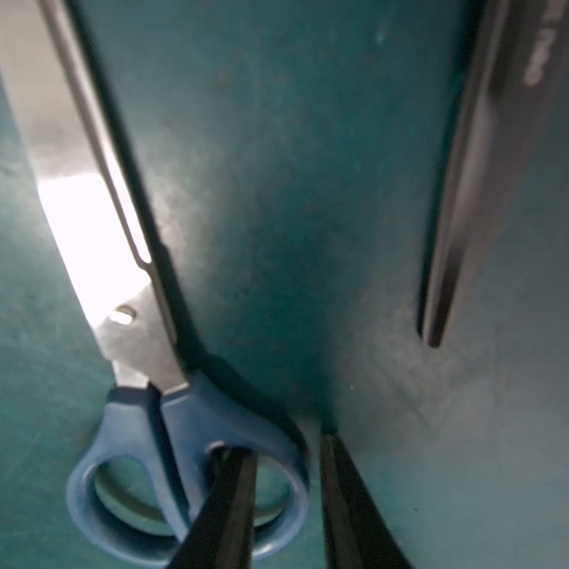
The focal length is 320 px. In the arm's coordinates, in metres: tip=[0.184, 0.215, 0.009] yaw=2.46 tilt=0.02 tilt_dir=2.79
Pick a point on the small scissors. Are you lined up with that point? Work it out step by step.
Small scissors: pixel (170, 419)
Going straight down, the gripper lands at: (273, 464)
Error right in the picture ≈ -0.026 m
Error up in the picture ≈ 0.024 m
Picture right, in the arm's axes = (cos(yaw), sin(yaw)) = (cos(2.46), sin(2.46)) = (-0.777, 0.630)
Picture up, in the arm's axes = (-sin(yaw), cos(yaw)) = (-0.630, -0.777)
Move = error right · picture right + error up · picture up = -0.026 · (-0.777, 0.630) + 0.024 · (-0.630, -0.777) = (0.005, -0.035) m
Target = tip + move = (0.184, 0.215) + (0.005, -0.035) = (0.189, 0.180) m
Distance to move = √(0.005² + (-0.035)²) = 0.035 m
Lined up (within 0.02 m)? 0.035 ≥ 0.02, so no
